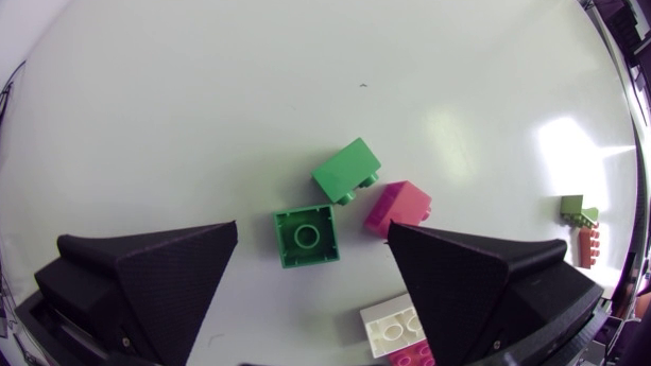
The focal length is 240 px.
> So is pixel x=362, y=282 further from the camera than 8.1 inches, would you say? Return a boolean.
False
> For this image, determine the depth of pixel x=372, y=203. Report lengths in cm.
15.0 centimetres.
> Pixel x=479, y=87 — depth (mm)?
158 millimetres.
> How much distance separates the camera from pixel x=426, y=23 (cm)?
15.9 centimetres.
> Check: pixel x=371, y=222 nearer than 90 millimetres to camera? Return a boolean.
False
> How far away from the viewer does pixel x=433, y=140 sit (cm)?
15.4 centimetres.
